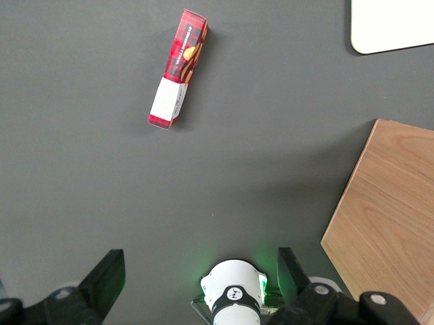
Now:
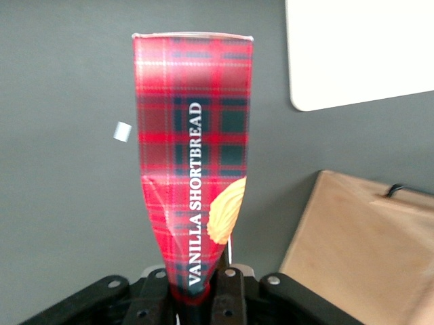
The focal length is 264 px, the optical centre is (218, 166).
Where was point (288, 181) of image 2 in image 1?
[341, 129]
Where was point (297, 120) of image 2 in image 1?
[355, 64]
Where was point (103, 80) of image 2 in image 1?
[171, 19]
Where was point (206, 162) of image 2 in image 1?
moved
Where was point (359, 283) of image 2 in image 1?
[424, 211]
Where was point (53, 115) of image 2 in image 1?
[124, 52]
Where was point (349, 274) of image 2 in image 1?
[412, 205]
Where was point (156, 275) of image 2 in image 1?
on the gripper
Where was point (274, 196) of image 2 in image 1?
[326, 144]
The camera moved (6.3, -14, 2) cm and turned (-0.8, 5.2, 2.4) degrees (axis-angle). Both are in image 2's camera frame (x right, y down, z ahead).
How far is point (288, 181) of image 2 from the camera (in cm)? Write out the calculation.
Same point in image 1: (341, 129)
Lens distortion: small
Corrected for the turn = (341, 129) rotated by (0.8, -5.2, -2.4) degrees = (312, 122)
Disparity in y = 122 - 181 = -59 px
Pixels from centre = 122 - 166 = -44 px
Depth = (focal length * move down - pixels from centre * move ahead) / disparity = (264 * (-14) - (-44) * 2) / (-59) = (-3696 - (-88)) / (-59) = -3608 / (-59) = 61.2 cm
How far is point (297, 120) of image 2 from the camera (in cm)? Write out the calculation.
Same point in image 1: (355, 64)
Lens distortion: small
Corrected for the turn = (355, 64) rotated by (0.8, -5.2, -2.4) degrees = (322, 59)
Disparity in y = 59 - 120 = -61 px
Pixels from centre = 59 - 166 = -107 px
Depth = (focal length * move down - pixels from centre * move ahead) / disparity = (264 * (-14) - (-107) * 2) / (-61) = (-3696 - (-214)) / (-61) = -3482 / (-61) = 57.1 cm
